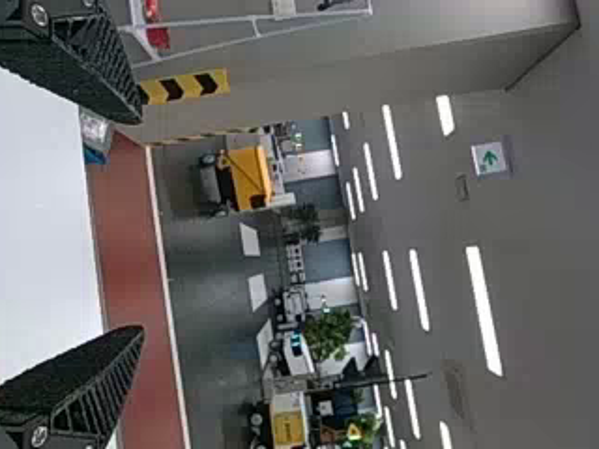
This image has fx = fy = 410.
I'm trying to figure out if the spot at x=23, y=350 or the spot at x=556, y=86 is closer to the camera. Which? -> the spot at x=23, y=350
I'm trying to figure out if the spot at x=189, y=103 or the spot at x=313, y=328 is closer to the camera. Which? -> the spot at x=189, y=103
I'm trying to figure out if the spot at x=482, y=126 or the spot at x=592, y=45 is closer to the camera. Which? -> the spot at x=592, y=45
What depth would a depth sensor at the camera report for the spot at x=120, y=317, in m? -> 2.48 m
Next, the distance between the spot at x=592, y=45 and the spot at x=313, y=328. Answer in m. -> 7.94 m
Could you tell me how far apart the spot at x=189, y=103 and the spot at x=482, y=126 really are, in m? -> 2.45 m
